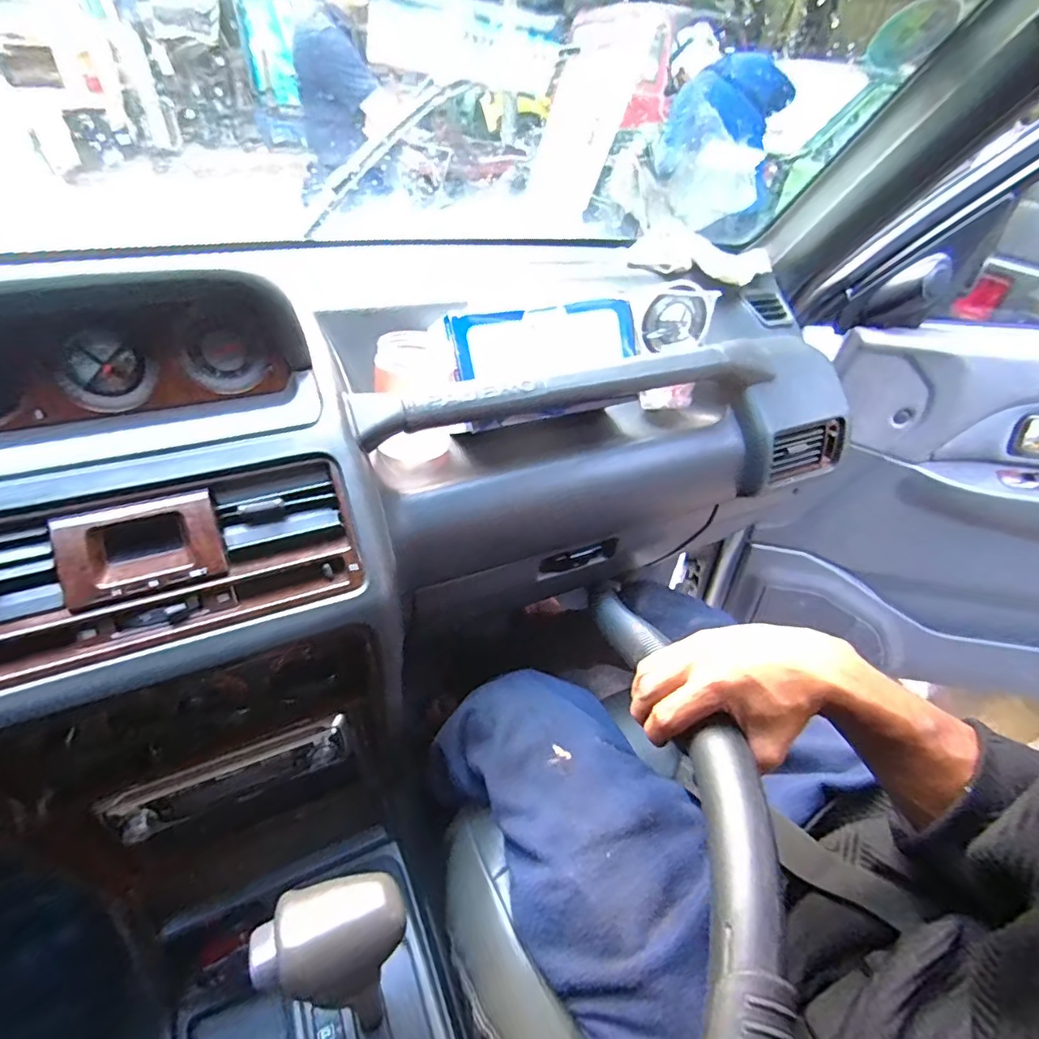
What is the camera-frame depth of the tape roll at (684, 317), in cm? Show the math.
Opposite edges: (641, 317), (712, 317)
Physical size across the view ≈ 7.4 cm
Size in the image = 712 - 641 = 71 px
Focal length ≈ 550 px
Distance from the camera = focal length * physical size / size in the image = 550 * 7.4 / 71 = 57.3 cm
